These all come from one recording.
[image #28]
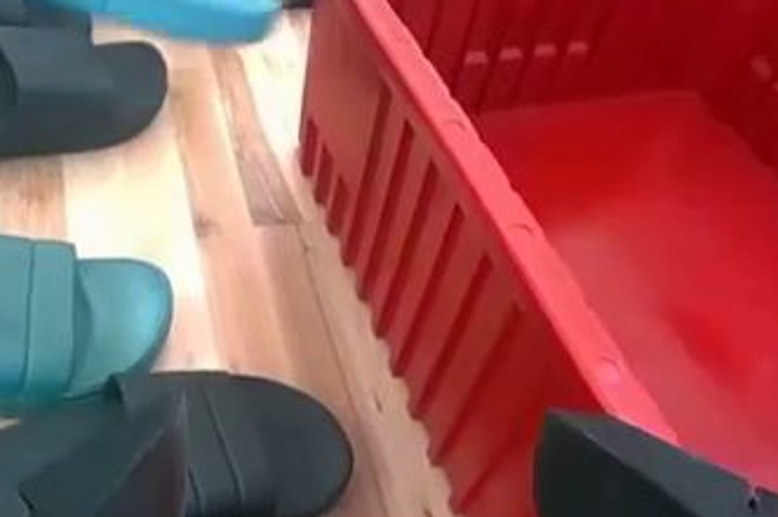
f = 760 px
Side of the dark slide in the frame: left.
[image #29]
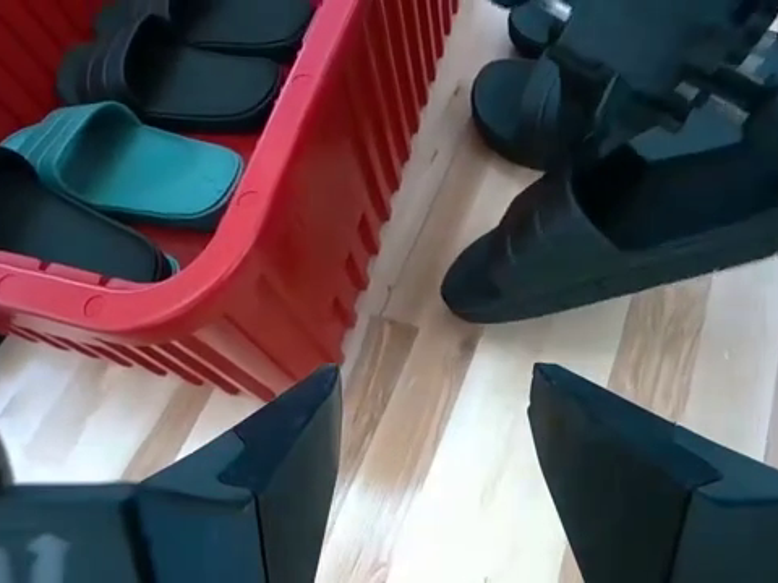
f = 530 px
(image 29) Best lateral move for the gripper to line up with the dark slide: right.
